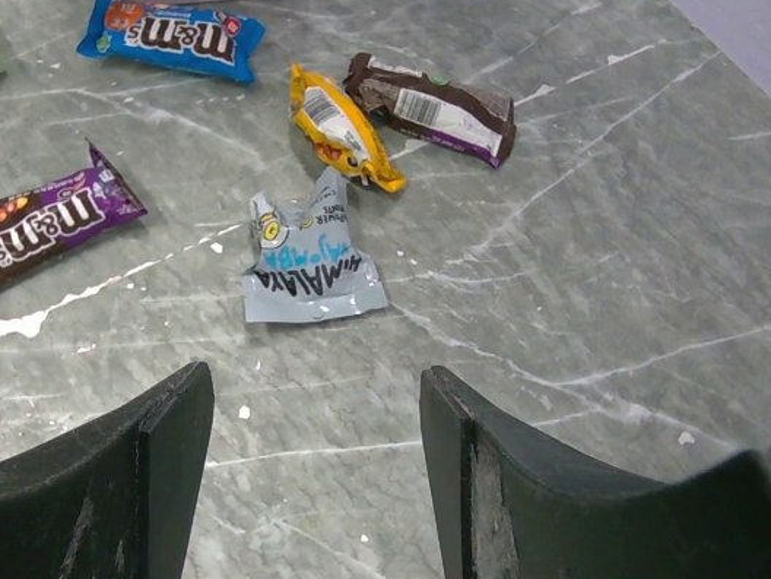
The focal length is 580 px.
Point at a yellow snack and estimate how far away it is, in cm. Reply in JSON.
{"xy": [332, 120], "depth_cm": 37.8}
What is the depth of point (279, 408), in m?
0.340
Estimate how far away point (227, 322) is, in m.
0.360
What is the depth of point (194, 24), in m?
0.419
